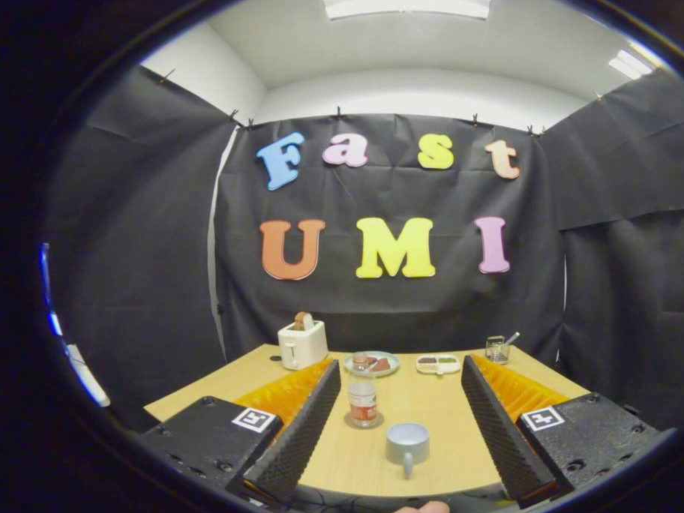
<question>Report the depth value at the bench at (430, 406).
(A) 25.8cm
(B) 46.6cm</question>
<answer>B</answer>
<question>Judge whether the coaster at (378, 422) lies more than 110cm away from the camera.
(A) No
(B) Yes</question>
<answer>A</answer>
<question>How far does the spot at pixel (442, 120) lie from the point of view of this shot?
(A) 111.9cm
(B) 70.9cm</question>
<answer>A</answer>
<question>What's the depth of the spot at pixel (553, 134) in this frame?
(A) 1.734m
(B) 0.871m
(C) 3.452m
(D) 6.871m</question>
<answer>B</answer>
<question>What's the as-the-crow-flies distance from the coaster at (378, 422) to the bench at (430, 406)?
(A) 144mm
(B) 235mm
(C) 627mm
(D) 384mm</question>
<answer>A</answer>
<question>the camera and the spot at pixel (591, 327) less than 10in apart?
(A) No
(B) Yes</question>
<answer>A</answer>
